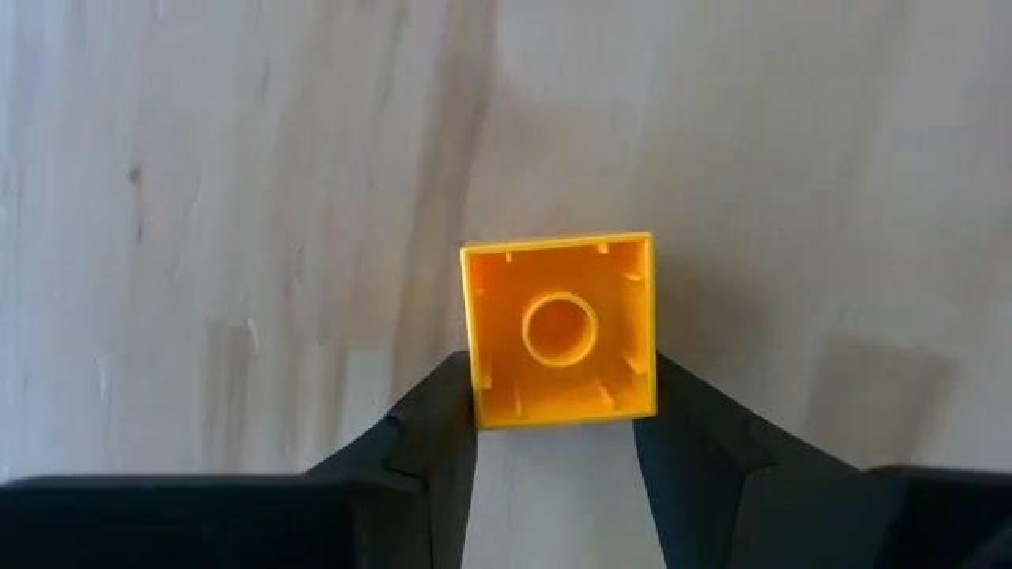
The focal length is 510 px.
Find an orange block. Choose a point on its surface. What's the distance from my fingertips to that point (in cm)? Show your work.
Where the fingertips would meet: at (557, 378), depth ≈ 11.0 cm
Orange block: at (557, 291), depth ≈ 8.5 cm
Ahead = object depth − fingertip depth = 8.5 − 11.0 = -2.5 cm
Right of the fingertips ≈ -0.2 cm
Down from the fingertips ≈ -1.9 cm
Distance = √(ahead² + right² + down²) = √((-2.5)² + (-0.2)² + (-1.9)²) = 3.1 cm
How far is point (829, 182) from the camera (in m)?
0.11
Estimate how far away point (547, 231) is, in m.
0.11
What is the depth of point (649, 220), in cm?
11.2
